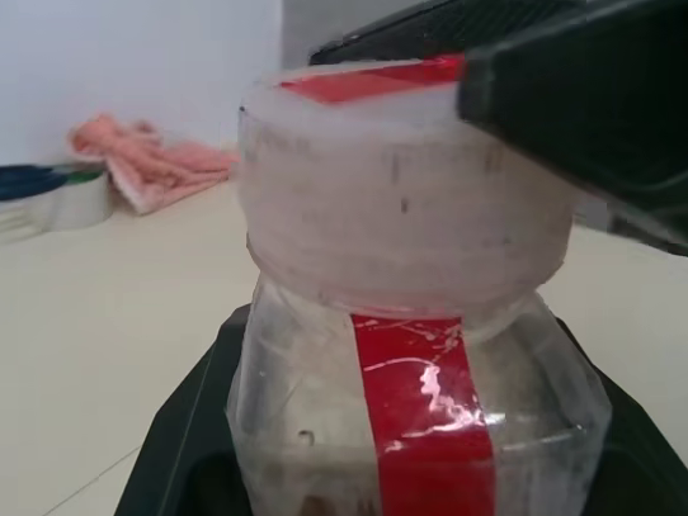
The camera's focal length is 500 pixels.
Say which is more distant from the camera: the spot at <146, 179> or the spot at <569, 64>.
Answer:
the spot at <146, 179>
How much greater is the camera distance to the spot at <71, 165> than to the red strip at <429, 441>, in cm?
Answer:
about 45.4 cm
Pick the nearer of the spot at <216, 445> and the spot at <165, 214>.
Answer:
the spot at <216, 445>
